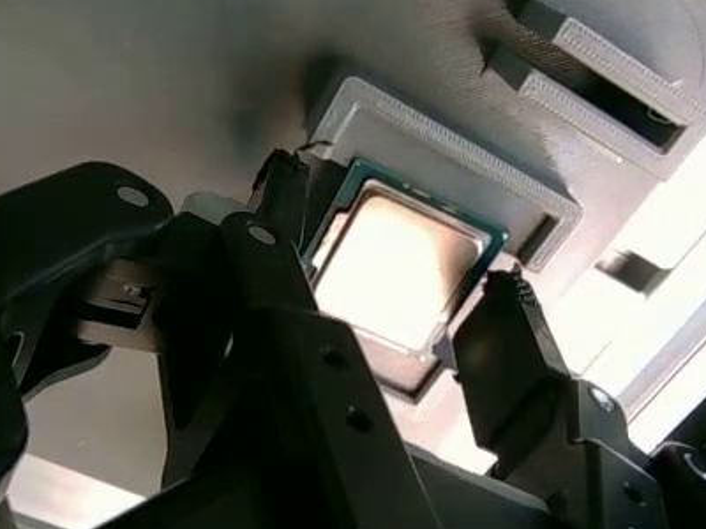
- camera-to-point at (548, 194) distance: 14.6 centimetres.
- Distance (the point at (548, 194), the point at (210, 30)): 7.6 centimetres.
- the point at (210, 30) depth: 14.1 centimetres.
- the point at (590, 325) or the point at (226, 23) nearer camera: The point at (226, 23).
